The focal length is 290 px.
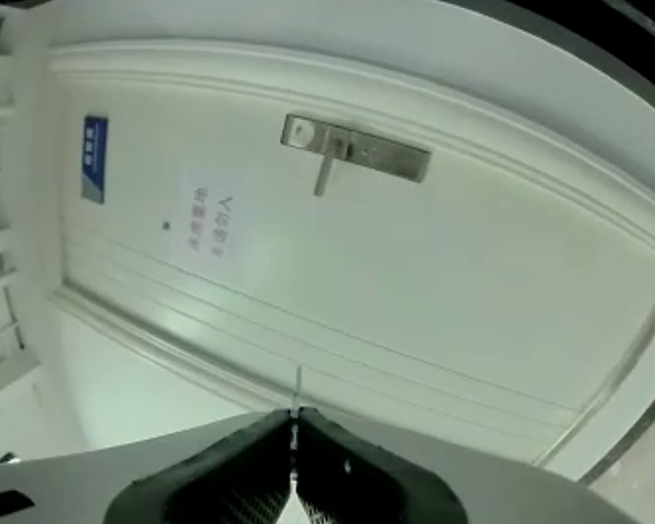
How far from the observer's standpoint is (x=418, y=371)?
75.8 cm

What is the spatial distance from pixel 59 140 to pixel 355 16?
3.335 ft

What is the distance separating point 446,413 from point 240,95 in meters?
0.997

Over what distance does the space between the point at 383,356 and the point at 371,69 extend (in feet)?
2.193

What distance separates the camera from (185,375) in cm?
85.7

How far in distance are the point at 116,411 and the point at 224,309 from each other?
2.807ft

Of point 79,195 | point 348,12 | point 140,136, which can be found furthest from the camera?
point 79,195

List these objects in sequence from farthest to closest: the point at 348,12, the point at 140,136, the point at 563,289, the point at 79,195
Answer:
the point at 79,195, the point at 140,136, the point at 563,289, the point at 348,12

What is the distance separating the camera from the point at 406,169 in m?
0.622

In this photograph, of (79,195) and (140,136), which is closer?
(140,136)

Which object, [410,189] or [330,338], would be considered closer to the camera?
[410,189]

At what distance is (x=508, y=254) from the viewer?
0.635 m

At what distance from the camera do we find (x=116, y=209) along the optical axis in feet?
2.592

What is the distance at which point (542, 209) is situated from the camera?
0.591 metres

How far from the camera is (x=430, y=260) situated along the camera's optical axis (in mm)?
672

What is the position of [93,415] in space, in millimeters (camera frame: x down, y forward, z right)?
(774, 1104, -1152)

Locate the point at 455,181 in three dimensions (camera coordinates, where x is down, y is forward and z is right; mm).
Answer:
(-171, 612, 277)

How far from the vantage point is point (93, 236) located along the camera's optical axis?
0.842m

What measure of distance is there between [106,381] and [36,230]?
0.703 m

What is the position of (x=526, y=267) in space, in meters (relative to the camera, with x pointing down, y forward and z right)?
(0.012, 0.635, 0.462)

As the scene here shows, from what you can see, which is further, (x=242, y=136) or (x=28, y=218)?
(x=28, y=218)

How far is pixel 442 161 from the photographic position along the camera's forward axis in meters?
0.606
